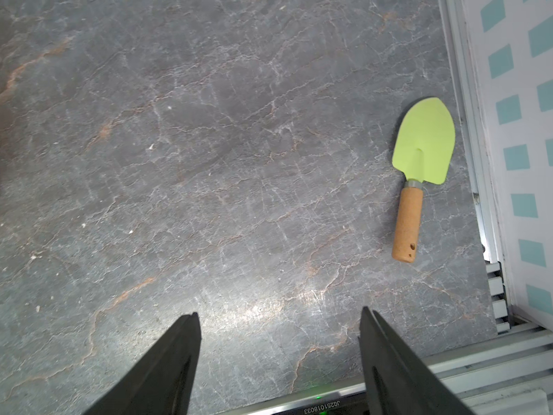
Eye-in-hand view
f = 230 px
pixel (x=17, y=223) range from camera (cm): 26.2
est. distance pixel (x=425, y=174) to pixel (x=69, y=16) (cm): 45.2
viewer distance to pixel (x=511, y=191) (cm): 32.1
